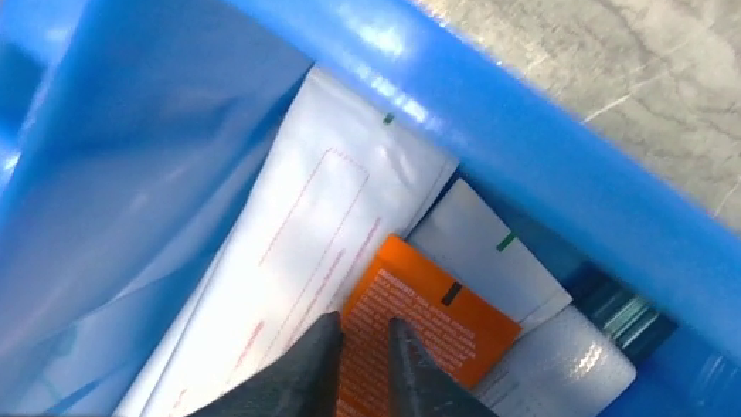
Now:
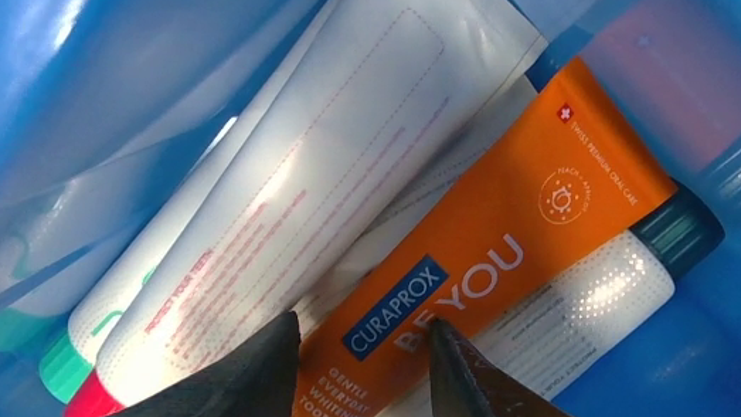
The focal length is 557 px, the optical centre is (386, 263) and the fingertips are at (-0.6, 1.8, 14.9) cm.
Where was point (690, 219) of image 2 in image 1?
[641, 302]
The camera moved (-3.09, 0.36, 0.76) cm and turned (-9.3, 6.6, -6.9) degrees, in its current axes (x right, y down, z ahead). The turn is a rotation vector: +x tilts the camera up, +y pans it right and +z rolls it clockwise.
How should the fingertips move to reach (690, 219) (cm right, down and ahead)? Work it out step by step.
In image 1: (641, 302)
Lens distortion: small
Corrected for the turn = (641, 302) rotated by (9.3, -6.6, 6.9) degrees = (566, 237)
Disparity in x = 566 - 690 = -124 px
Pixels from centre = 566 - 386 = 180 px
Depth = (focal length * move right - pixels from centre * move ahead) / disparity = (557 * (-3.09) - 180 * 0.76) / (-124) = (-1721.13 - 136.8) / (-124) = -1857.93 / (-124) = 15.0 cm
Right of the camera = (x - centre x) * depth / focal length = (690 - 386) * 15.0 / 557 = 8.2 cm
Down from the camera = (y - centre y) * depth / focal length = (219 - 263) * 15.0 / 557 = -1.2 cm
Offset = (right, down, depth) - fingertips = (8.2, -1.2, 15.0) - (-0.6, 1.8, 14.9) = (8.8, -3.0, 0.1) cm
If I closed now, would that point be between the fingertips? no
